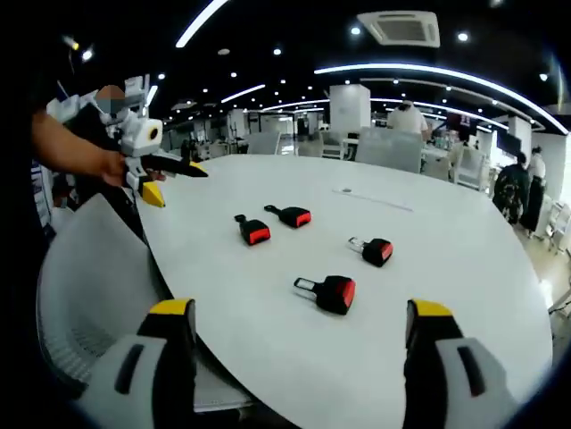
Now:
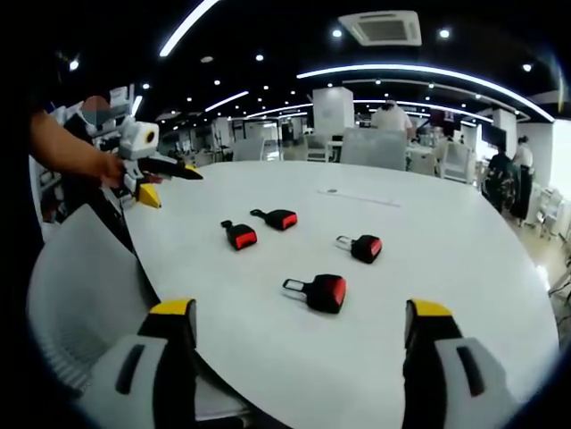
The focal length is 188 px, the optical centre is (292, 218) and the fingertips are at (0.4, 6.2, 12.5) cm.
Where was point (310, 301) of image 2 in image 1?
[320, 301]
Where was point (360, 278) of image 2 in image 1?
[370, 281]
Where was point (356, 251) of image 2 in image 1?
[367, 254]
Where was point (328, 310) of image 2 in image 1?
[337, 311]
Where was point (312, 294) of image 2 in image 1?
[322, 294]
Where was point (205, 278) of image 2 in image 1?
[217, 272]
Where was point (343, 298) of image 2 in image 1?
[351, 300]
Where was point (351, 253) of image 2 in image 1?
[363, 255]
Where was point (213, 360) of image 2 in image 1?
[221, 354]
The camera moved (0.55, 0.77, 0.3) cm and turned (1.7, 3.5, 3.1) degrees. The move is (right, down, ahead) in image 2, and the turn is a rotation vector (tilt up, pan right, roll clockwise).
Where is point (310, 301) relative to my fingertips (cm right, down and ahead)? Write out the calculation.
Match in image 1: (320, 301)
Lens distortion: small
Corrected for the turn = (320, 301) rotated by (-1.7, -3.5, -3.1) degrees = (313, 306)
Parallax in y = 306 - 301 = 5 px, too small to triangulate
Estimated depth ≈ 22.6 cm
Right of the camera ≈ 2.4 cm
Down from the camera ≈ 10.7 cm
Offset = (right, down, depth) - fingertips = (2.4, 10.7, 22.6) - (0.4, 6.2, 12.5) = (2.0, 4.5, 10.1) cm
Between the fingers? no
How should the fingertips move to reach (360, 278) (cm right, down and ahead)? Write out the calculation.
Match in image 1: (370, 281)
Lens distortion: small
Corrected for the turn = (370, 281) rotated by (-1.7, -3.5, -3.1) degrees = (361, 282)
Parallax in y = 282 - 278 = 4 px, too small to triangulate
Estimated depth ≈ 26.6 cm
Right of the camera ≈ 10.6 cm
Down from the camera ≈ 9.3 cm
Offset = (right, down, depth) - fingertips = (10.6, 9.3, 26.6) - (0.4, 6.2, 12.5) = (10.2, 3.1, 14.1) cm
Between the fingers? no
